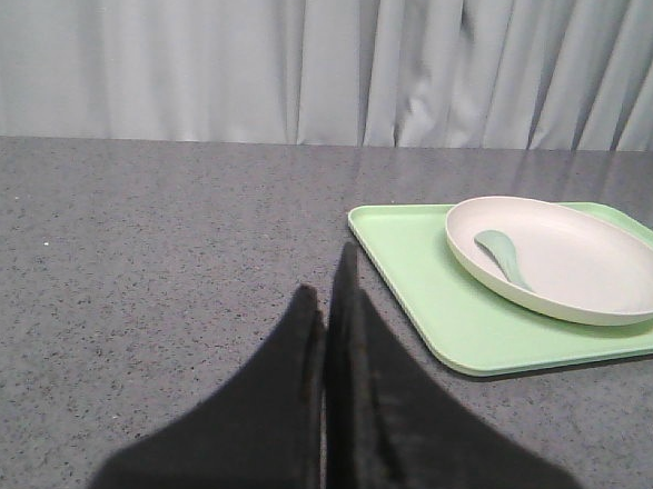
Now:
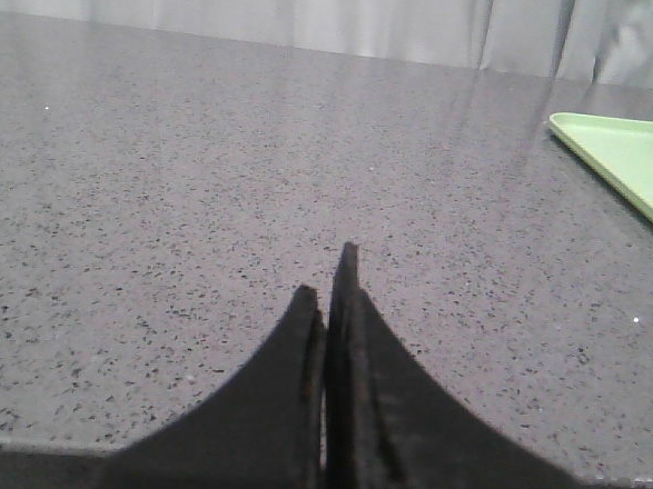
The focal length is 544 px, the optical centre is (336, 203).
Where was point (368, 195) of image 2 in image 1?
[178, 349]
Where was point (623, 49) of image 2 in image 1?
[415, 118]
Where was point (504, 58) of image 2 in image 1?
[317, 133]
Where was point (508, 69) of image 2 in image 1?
[322, 142]
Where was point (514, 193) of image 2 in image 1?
hidden
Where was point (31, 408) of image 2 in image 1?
out of view
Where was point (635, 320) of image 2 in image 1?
hidden
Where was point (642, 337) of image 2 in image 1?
hidden
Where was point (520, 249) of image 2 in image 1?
hidden
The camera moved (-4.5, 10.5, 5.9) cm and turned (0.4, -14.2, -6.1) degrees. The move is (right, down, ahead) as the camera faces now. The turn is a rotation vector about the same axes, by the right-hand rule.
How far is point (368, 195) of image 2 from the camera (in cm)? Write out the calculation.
In image 1: (178, 349)
Lens distortion: small
With the camera's turn undone = (178, 349) rotated by (-0.4, 14.2, 6.1) degrees = (303, 337)
Shift in y = 337 - 195 = 142 px
Pixels from centre = 337 - 203 = 134 px
Depth = (focal length * move down - pixels from centre * move ahead) / shift = (544 * 10.5 - 134 * 5.9) / 142 = (5712 - 790.6) / 142 = 4921.4 / 142 = 34.7 cm
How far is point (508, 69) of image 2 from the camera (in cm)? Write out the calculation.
In image 1: (322, 142)
Lens distortion: small
With the camera's turn undone = (322, 142) rotated by (-0.4, 14.2, 6.1) degrees = (465, 150)
Shift in y = 150 - 69 = 81 px
Pixels from centre = 150 - 203 = -53 px
Depth = (focal length * move down - pixels from centre * move ahead) / shift = (544 * 10.5 - (-53) * 5.9) / 81 = (5712 - (-312.7)) / 81 = 6024.7 / 81 = 74.4 cm
